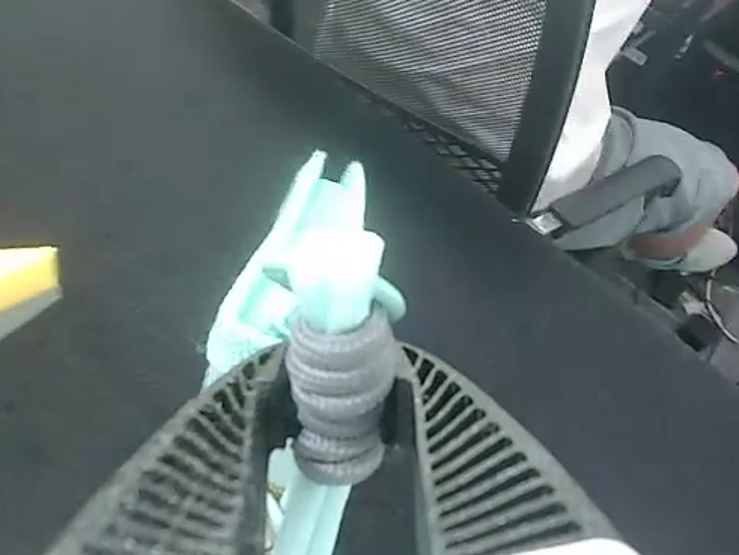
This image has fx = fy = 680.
Between the spot at pixel <646, 226> and the spot at pixel <381, 181>, the one lying at greater depth is the spot at pixel <646, 226>.
Out of the spot at pixel <300, 476> and the spot at pixel <465, 274>, the one further from the camera is the spot at pixel <465, 274>.
Of the spot at pixel <599, 435> and the spot at pixel <3, 60>, the one sitting further away is the spot at pixel <3, 60>.
From the viewpoint of this photo, the spot at pixel <700, 235> is 142.4 centimeters away.
